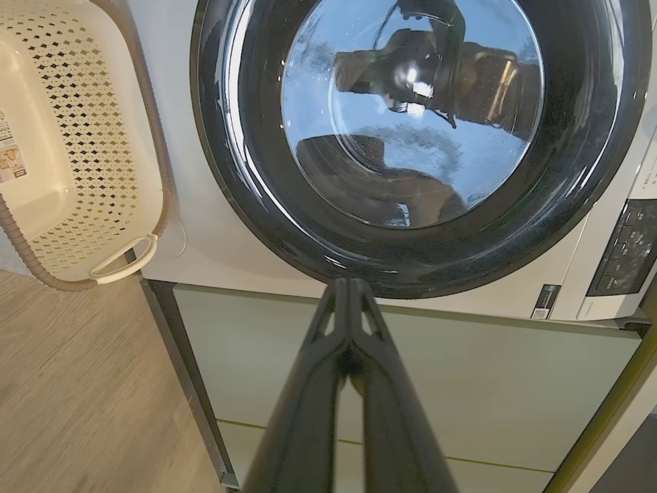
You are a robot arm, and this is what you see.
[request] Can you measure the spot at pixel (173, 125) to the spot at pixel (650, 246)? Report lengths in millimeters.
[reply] They're about 662 mm apart.
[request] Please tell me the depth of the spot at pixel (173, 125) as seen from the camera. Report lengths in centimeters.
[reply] About 49.6 cm from the camera.
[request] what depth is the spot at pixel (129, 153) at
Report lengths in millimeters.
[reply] That's 509 mm.
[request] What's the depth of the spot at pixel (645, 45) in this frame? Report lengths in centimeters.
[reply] Maybe 31.2 cm.
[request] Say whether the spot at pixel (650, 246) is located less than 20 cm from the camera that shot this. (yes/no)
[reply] No
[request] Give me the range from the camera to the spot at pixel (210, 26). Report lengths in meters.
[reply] Depth: 0.384 m.
